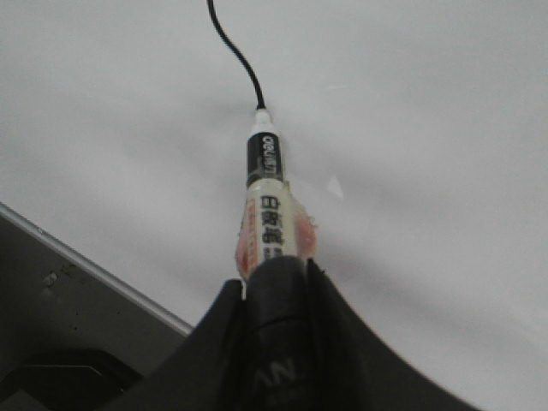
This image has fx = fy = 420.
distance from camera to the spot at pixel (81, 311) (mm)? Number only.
1046

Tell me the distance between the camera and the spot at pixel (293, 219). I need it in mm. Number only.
150

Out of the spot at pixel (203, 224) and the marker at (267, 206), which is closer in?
marker at (267, 206)

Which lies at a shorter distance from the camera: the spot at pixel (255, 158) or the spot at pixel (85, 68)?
spot at pixel (255, 158)

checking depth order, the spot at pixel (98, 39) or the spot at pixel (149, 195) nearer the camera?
spot at pixel (98, 39)

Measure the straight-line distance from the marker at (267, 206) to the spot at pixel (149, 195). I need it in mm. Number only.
149

